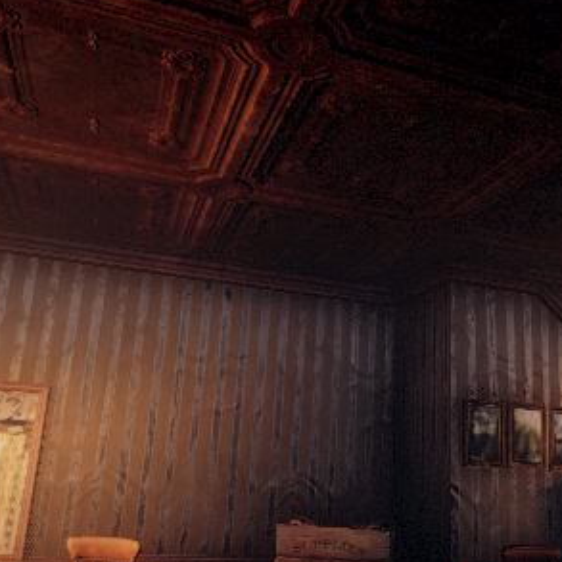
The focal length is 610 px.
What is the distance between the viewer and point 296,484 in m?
6.68

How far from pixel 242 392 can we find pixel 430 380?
6.77 feet

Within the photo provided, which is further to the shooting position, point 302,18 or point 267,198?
point 267,198

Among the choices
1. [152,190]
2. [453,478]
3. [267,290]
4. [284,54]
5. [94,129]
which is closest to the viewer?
[284,54]

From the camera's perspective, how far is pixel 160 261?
6.87m

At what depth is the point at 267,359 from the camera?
6959 millimetres

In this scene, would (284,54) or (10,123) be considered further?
(10,123)

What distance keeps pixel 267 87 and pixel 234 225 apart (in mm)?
2283

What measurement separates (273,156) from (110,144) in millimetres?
1146

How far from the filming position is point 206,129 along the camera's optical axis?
4.20 metres

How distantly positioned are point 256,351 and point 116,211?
7.23 ft

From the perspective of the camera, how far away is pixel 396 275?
6939mm

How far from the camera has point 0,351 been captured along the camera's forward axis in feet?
20.6

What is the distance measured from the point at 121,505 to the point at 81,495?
1.28ft

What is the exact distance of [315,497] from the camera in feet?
22.0

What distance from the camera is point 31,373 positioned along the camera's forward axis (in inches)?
248

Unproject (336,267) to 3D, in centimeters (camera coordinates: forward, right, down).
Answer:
(683, 64, -14)

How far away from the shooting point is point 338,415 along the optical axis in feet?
23.0

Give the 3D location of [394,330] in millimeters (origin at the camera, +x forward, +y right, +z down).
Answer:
(7470, 1419, 627)

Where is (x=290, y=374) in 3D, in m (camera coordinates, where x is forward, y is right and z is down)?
(6.98, 0.13, 1.08)

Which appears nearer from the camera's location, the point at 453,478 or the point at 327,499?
the point at 453,478

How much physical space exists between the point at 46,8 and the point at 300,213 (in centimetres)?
268

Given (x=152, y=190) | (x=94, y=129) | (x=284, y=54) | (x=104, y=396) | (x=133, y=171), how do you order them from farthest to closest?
(x=104, y=396)
(x=152, y=190)
(x=133, y=171)
(x=94, y=129)
(x=284, y=54)
